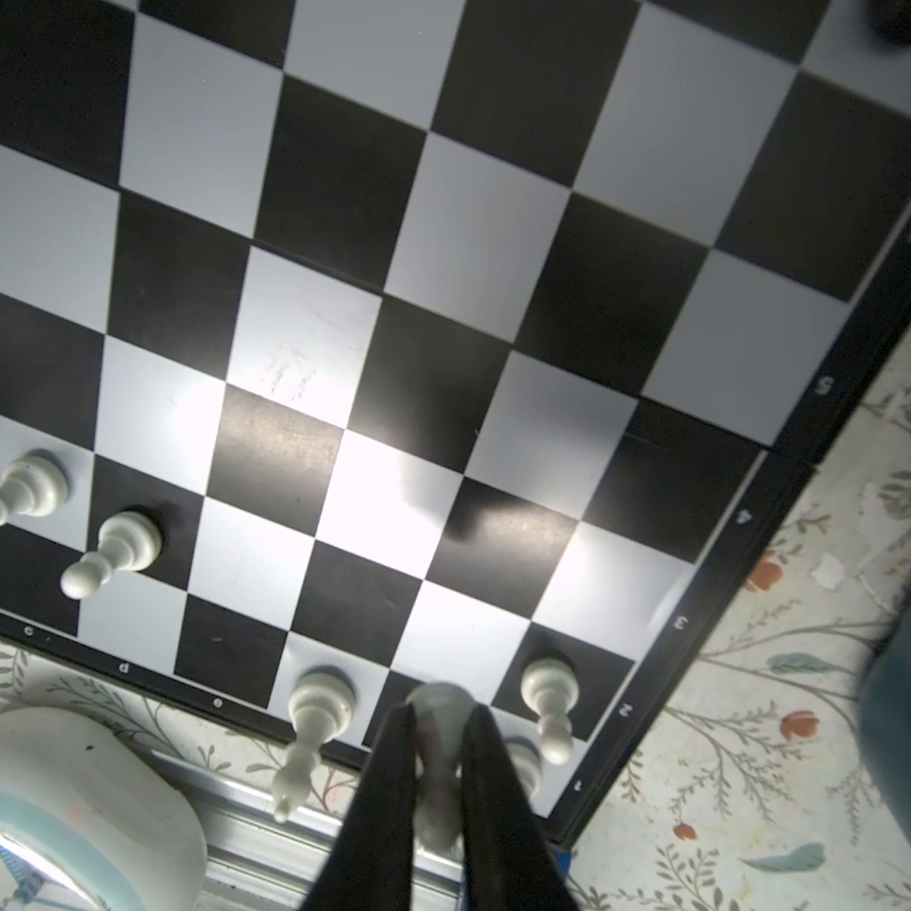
For the jaws to reach the black-and-silver checked chessboard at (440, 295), they need to travel 0.1 centimeters to the right, 6.4 centimeters up and 5.6 centimeters forward.
From the fingertips, the distance to the white pawn at (127, 548) comes to 9.6 centimeters.
